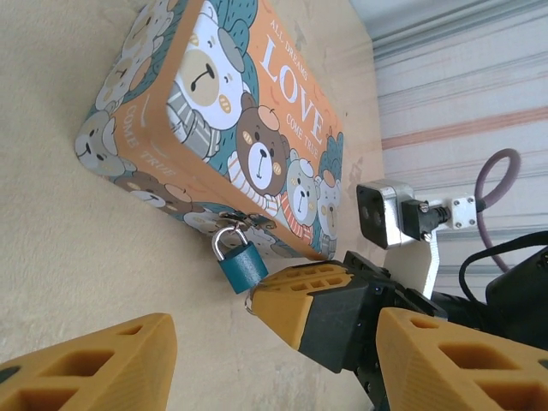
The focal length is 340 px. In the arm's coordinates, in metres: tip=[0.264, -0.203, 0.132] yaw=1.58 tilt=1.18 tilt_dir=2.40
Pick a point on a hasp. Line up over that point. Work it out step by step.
Hasp: pixel (244, 219)
Spot straight below the gripper: (55, 312)
Gap right in the picture ≈ 0.069 m
Gap up in the picture ≈ 0.051 m
Picture right, in the arm's axes = (cos(yaw), sin(yaw)) = (cos(1.58), sin(1.58)) = (-0.009, 1.000)
Picture up, in the arm's axes = (-sin(yaw), cos(yaw)) = (-1.000, -0.009)
Move = gap right × picture right + gap up × picture up = 0.069 × (-0.009, 1.000) + 0.051 × (-1.000, -0.009) = (-0.052, 0.069) m
New position = tip + move = (0.264, -0.203) + (-0.052, 0.069) = (0.212, -0.134) m
Length of the move = √((-0.052)² + 0.069²) = 0.086 m
Lined up before moving (within 0.02 m)? 0.086 ≥ 0.02, so no
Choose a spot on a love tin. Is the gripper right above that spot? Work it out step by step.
Love tin: pixel (257, 103)
Spot straight below the gripper: (55, 312)
Gap right in the picture ≈ 0.047 m
Gap up in the picture ≈ 0.111 m
Picture right, in the arm's axes = (cos(yaw), sin(yaw)) = (cos(1.58), sin(1.58)) = (-0.009, 1.000)
Picture up, in the arm's axes = (-sin(yaw), cos(yaw)) = (-1.000, -0.009)
Move = gap right × picture right + gap up × picture up = 0.047 × (-0.009, 1.000) + 0.111 × (-1.000, -0.009) = (-0.111, 0.046) m
New position = tip + move = (0.264, -0.203) + (-0.111, 0.046) = (0.153, -0.157) m
Length of the move = √((-0.111)² + 0.046²) = 0.120 m
Lined up (within 0.02 m)? 0.120 ≥ 0.02, so no
